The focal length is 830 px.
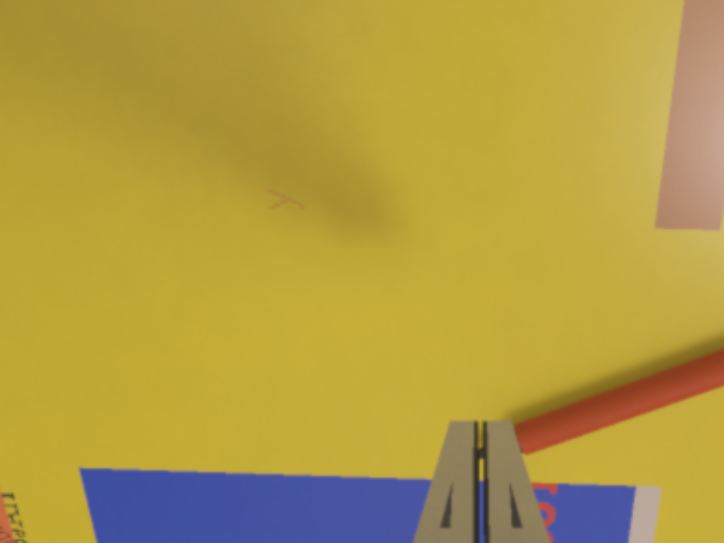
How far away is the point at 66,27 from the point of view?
0.173 m

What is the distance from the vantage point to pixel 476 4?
160 mm

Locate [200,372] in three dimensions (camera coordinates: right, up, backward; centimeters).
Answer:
(-3.9, -2.5, -20.9)

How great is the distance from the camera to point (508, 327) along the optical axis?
192mm

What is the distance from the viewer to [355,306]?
194mm

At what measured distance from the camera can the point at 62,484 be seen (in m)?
0.231

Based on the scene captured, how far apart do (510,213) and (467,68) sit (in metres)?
0.033

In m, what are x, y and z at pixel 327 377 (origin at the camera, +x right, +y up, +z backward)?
(-0.008, -0.026, -0.205)

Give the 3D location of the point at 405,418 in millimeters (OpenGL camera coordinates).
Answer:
(11, -37, -207)

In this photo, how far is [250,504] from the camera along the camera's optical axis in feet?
0.743

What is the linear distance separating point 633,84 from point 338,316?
0.084 metres

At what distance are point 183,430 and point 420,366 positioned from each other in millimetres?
64

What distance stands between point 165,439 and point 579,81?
137 mm

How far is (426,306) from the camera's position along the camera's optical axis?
0.192 metres

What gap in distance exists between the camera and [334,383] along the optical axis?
205 mm

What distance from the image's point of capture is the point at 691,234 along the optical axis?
0.175m
